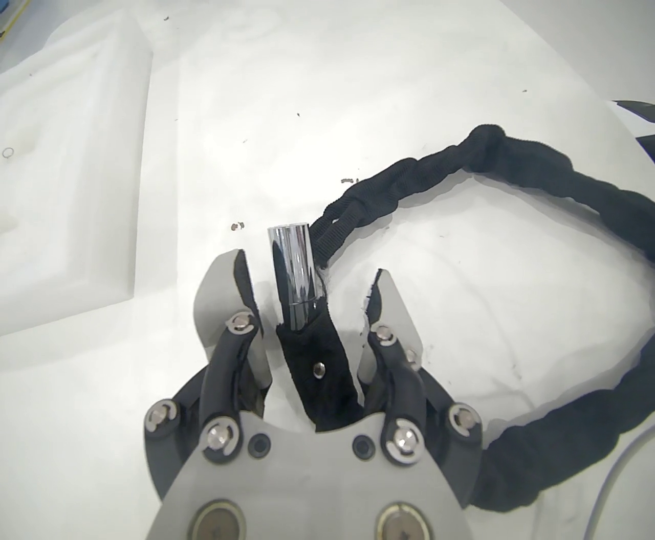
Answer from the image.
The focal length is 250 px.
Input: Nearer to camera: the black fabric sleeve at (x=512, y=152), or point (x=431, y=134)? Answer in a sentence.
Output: It's the black fabric sleeve at (x=512, y=152).
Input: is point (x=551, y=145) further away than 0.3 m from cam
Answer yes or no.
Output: No.
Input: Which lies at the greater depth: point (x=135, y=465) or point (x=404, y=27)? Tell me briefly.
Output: Point (x=404, y=27), by depth.
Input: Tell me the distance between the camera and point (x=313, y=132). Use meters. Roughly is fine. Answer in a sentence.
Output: The camera is 0.18 m from point (x=313, y=132).
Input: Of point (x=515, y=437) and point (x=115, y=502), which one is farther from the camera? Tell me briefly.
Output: Farther: point (x=115, y=502)
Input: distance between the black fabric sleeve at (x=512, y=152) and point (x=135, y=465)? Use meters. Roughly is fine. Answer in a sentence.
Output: The distance is about 0.26 m.
